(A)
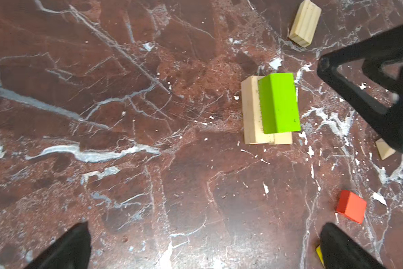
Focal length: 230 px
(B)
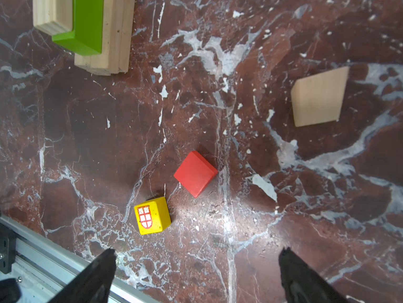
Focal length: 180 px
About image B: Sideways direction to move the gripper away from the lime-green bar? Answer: right
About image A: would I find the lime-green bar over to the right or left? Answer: right
